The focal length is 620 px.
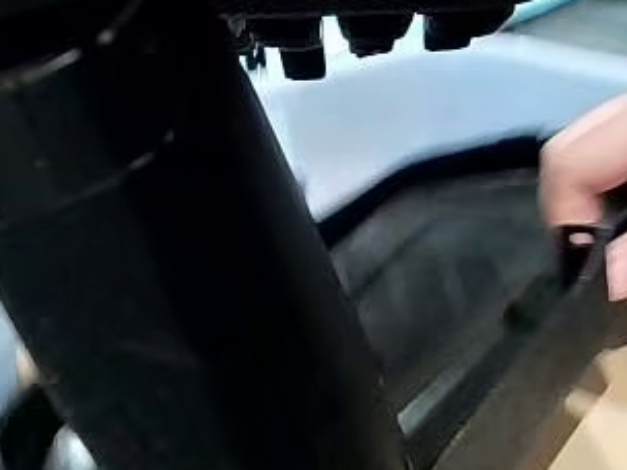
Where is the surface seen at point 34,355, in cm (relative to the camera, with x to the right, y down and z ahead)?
(-2.9, 1.2, 6.6)

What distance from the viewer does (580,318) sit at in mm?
178

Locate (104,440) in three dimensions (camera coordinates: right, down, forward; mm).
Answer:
(-22, 21, 68)

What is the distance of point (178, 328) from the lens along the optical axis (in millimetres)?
62

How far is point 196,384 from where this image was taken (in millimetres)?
64

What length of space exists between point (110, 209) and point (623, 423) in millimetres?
203

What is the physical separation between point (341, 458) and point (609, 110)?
149mm

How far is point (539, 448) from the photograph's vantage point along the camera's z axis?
20.5 centimetres

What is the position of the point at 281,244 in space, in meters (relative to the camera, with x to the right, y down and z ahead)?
(-0.003, 0.001, 0.066)

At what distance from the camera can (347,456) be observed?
0.247 ft

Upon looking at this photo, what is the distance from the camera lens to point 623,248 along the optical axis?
179 mm

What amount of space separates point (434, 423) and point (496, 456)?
0.018 metres

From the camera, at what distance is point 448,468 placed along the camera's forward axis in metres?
0.152

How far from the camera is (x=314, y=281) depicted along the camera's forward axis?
0.230 ft

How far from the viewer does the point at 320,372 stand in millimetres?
71
